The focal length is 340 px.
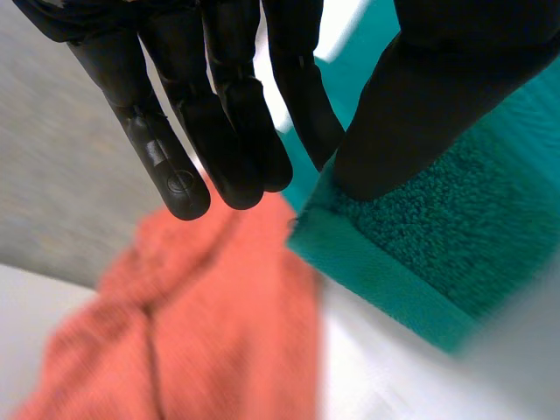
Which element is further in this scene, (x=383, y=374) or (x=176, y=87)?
(x=383, y=374)

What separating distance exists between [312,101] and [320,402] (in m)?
0.18

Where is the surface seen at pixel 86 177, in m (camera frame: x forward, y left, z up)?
(0.607, 0.346, 0.064)

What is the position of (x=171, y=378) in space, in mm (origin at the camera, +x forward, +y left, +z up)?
(271, 87, -132)

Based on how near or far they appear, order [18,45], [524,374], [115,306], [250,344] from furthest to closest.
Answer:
1. [18,45]
2. [115,306]
3. [250,344]
4. [524,374]

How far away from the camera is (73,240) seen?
24.82 inches

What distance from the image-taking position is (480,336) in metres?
0.17

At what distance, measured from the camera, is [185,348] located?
284 millimetres

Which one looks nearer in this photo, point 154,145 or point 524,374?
point 154,145

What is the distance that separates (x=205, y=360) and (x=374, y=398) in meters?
0.14

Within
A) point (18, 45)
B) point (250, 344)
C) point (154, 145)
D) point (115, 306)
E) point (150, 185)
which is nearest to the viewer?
point (154, 145)

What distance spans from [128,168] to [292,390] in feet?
1.77

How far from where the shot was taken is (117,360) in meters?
0.29

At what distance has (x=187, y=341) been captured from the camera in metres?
0.29

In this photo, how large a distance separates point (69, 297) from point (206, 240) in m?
0.40

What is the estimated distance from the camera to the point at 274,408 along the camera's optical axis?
0.744 feet

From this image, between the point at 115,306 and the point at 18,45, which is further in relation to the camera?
the point at 18,45

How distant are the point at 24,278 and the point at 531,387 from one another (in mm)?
692

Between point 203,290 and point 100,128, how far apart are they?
0.42 meters

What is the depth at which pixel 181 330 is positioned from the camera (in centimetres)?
29.8

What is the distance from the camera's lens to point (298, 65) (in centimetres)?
14.0

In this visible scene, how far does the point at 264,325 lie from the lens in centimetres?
26.5

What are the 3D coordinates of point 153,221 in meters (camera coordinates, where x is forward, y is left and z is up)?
(0.468, 0.174, -0.012)
